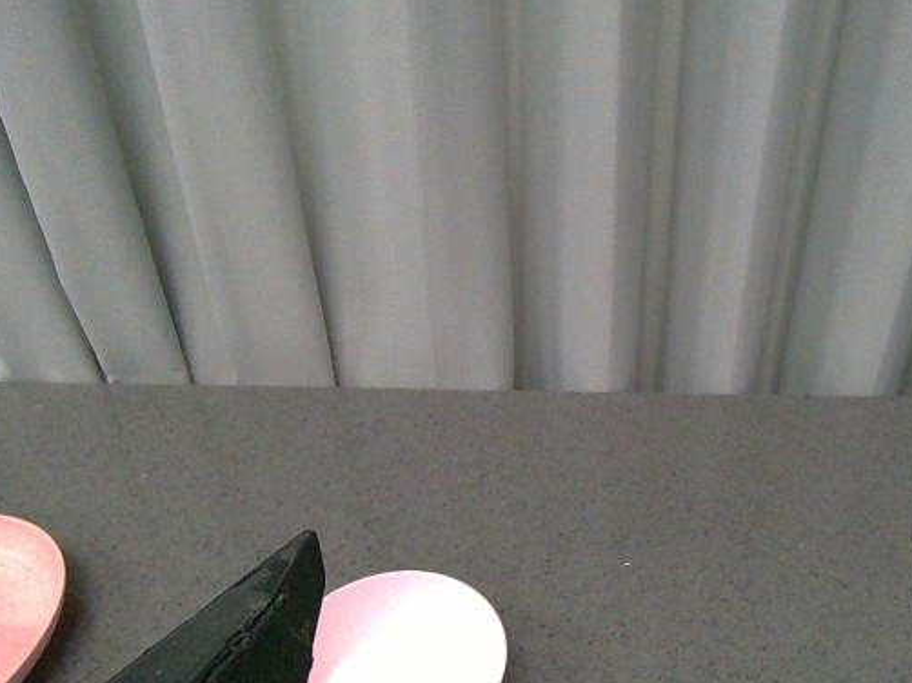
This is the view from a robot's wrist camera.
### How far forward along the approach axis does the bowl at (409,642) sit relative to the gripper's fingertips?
Around 8.8in forward.

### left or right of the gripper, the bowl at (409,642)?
Left for the bowl at (409,642).

